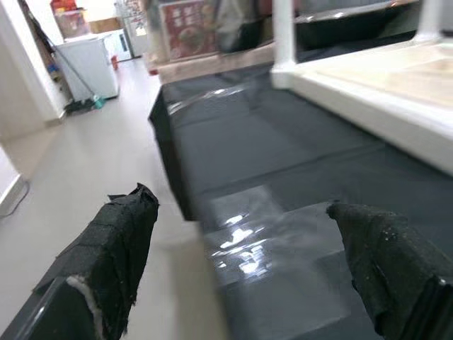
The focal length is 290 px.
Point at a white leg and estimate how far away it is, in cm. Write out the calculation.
Position in the image: (285, 42)
Endpoints: (274, 44), (294, 44)
Span in the image = 294 − 274 = 20 px
Real span ≈ 3.9 cm
Depth = focal length × real span / span in the image = 290 × 3.9 / 20 = 56.5 cm
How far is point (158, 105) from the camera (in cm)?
80.5
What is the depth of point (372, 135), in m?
0.362
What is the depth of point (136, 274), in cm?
8.4
